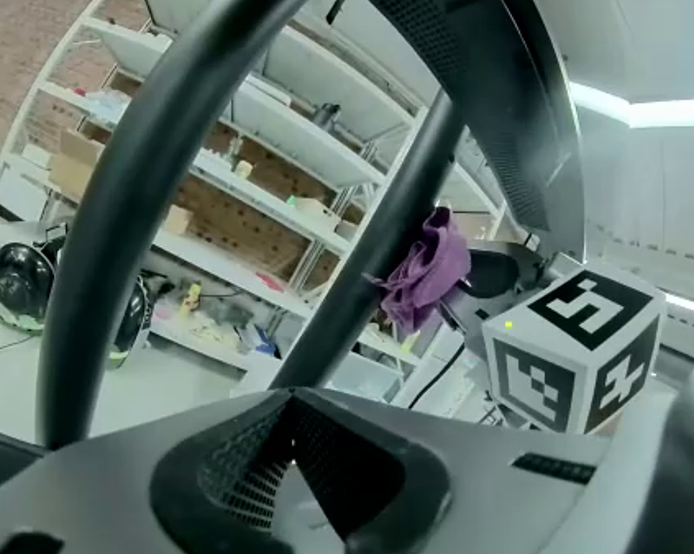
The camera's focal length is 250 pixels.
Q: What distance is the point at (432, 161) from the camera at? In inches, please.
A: 9.0
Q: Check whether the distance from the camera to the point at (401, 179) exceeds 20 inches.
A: No
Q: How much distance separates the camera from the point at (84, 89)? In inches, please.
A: 34.5
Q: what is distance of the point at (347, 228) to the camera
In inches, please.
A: 71.3
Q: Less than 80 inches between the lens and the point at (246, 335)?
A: Yes
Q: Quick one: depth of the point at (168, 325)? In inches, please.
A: 41.5
